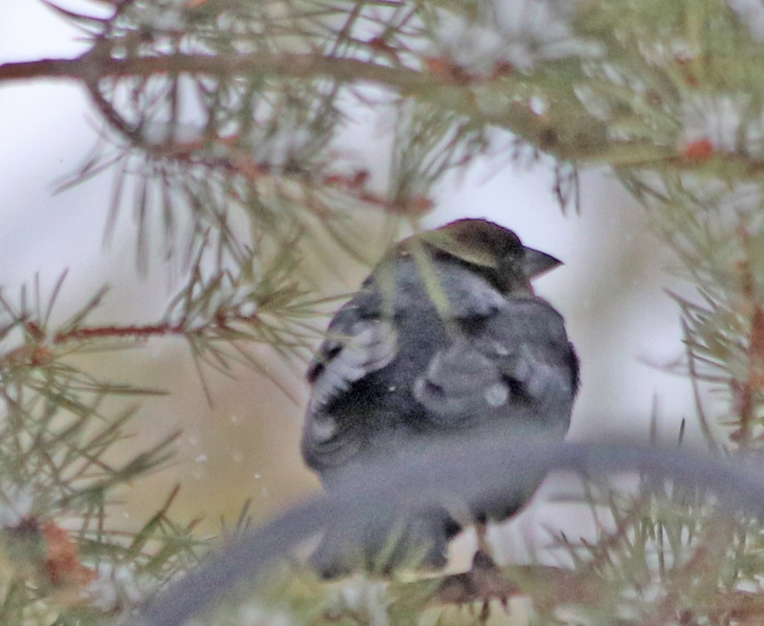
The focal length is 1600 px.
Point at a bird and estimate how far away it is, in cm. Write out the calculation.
Position in the image: (438, 365)
Edges: (316, 560), (521, 242)
Span in the image = √((521 - 316)² + (560 - 242)²) = 378 px
True span ≈ 13.0 cm
Distance from the camera = focal length × true span / span in the image = 1600 × 13.0 / 378 = 55.0 cm
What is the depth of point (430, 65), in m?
0.381
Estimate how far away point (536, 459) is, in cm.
33.5
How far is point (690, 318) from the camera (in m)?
0.417
